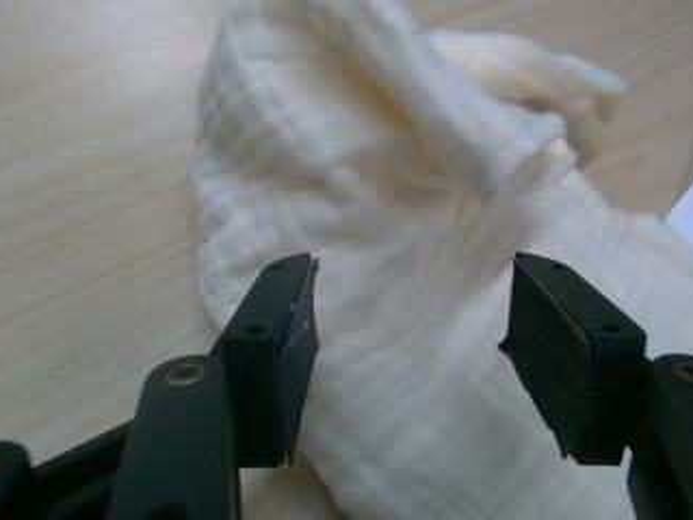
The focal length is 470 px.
Input: Tell me the distance from the camera to the surface at (676, 131). (Unit: millimetres) Just the number.
Output: 225
Input: Estimate the distance between the camera and the surface at (678, 191). (Unit: millimetres) Just the number.
Output: 202
Input: Please compute the straight-line distance between the surface at (676, 131) and the surface at (678, 191). (Unit: millimetres) Just the number.
Output: 44
Input: Please tell me the depth of the surface at (135, 280) as seen from the camera. (Unit: millimetres) Just the number.
Output: 144
Input: Say the depth of the surface at (592, 304). (Unit: millimetres) Just the number.
Output: 77
